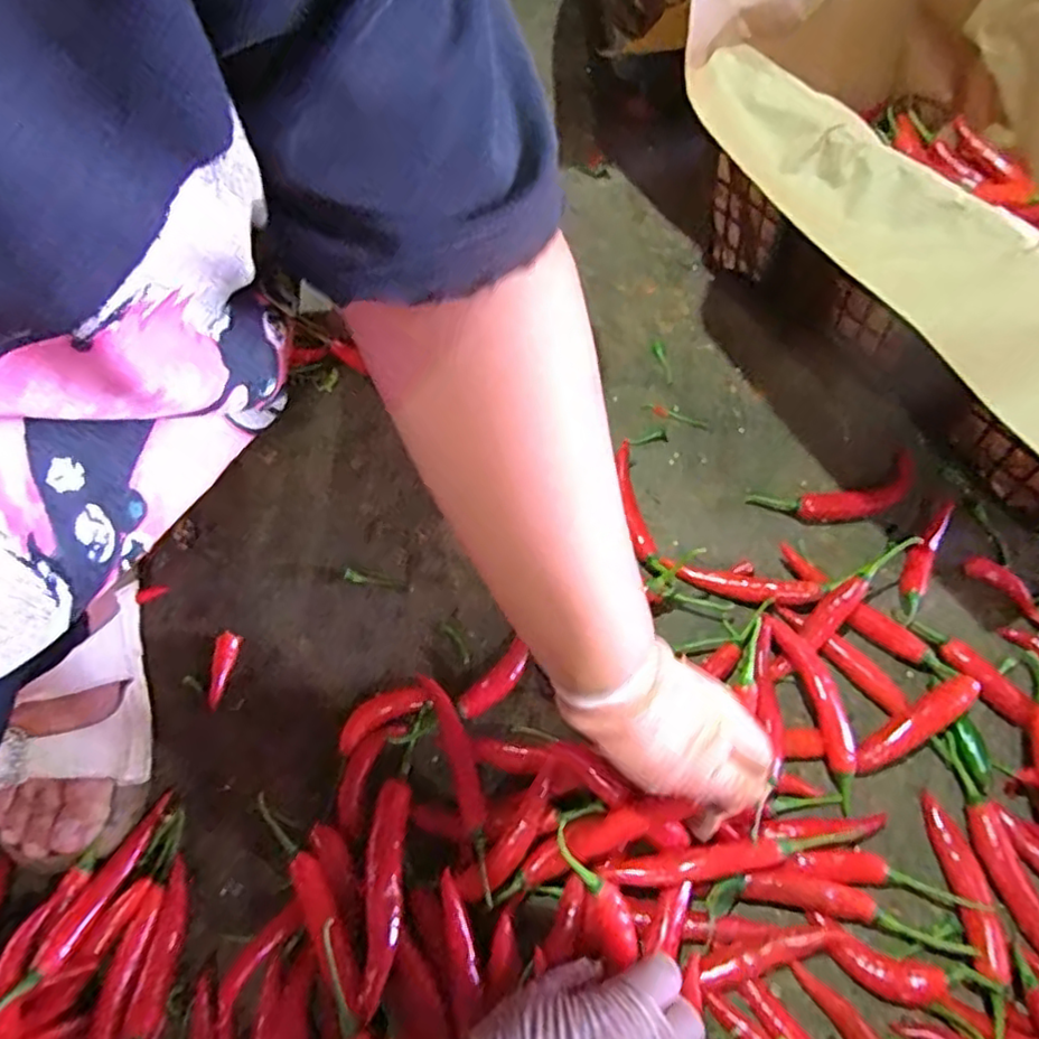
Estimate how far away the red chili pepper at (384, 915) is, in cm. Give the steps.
Opposite edges: (390, 779), (372, 1017)
Physical span ≈ 15.0 cm
Span in pixels = √((390 − 372)² + (1017 − 779)²) = 239 px
Focal length ≈ 700 px
Depth = focal length × physical span ÷ span in pixels = 700 × 15.0 ÷ 239 = 43.9 cm
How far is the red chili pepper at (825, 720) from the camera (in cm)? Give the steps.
Opposite edges: (770, 615), (850, 812)
Physical span ≈ 14.7 cm
Span in pixels = √((850 − 770)² + (812 − 615)²) = 213 px
Depth = focal length × physical span ÷ span in pixels = 700 × 14.7 ÷ 213 = 48.3 cm
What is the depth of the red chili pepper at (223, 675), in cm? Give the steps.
Opposite edges: (232, 632), (209, 707)
Physical span ≈ 6.1 cm
Span in pixels = √((232 − 209)² + (707 − 632)²) = 78 px
Depth = focal length × physical span ÷ span in pixels = 700 × 6.1 ÷ 78 = 54.7 cm
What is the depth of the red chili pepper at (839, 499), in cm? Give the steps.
Opposite edges: (748, 504), (911, 460)
Physical span ≈ 14.0 cm
Span in pixels = √((911 − 748)² + (504 − 460)²) = 169 px
Depth = focal length × physical span ÷ span in pixels = 700 × 14.0 ÷ 169 = 58.0 cm
